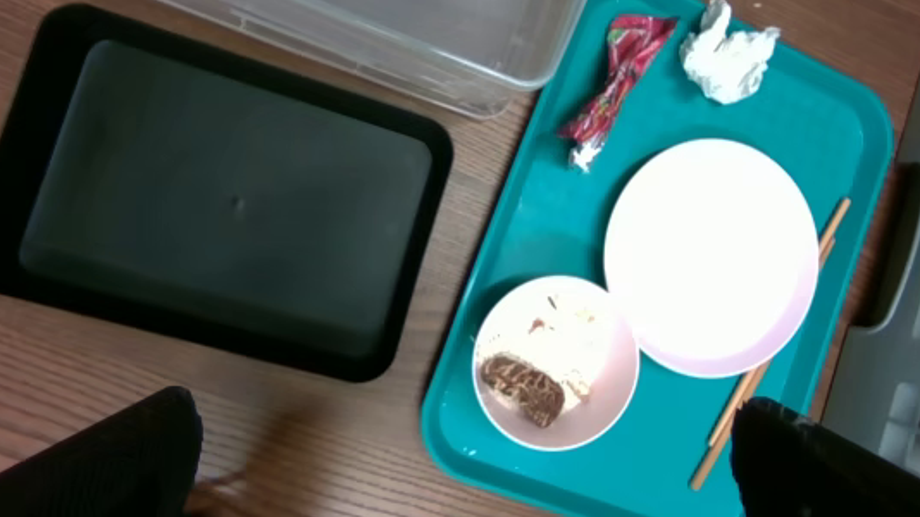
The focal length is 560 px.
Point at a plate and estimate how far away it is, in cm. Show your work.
Location: (710, 240)
Opposite edges: (711, 140), (711, 376)
Size in pixels = 376 - 140 = 236 px
Real size ≈ 18.5 cm
Distance from the camera = focal length × real size / size in pixels = 560 × 18.5 / 236 = 43.9 cm
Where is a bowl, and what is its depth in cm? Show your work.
Location: (579, 426)
Opposite edges: (511, 292), (595, 437)
Size in pixels = √((595 - 511)² + (437 - 292)²) = 168 px
Real size ≈ 11.8 cm
Distance from the camera = focal length × real size / size in pixels = 560 × 11.8 / 168 = 39.3 cm
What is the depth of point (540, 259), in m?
0.432
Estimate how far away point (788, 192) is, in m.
0.448
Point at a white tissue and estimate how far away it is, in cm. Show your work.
Location: (726, 59)
Opposite edges: (689, 35), (762, 73)
Size in pixels = √((762 - 689)² + (73 - 35)²) = 82 px
Real size ≈ 6.6 cm
Distance from the camera = focal length × real size / size in pixels = 560 × 6.6 / 82 = 45.1 cm
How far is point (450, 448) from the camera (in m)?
0.416
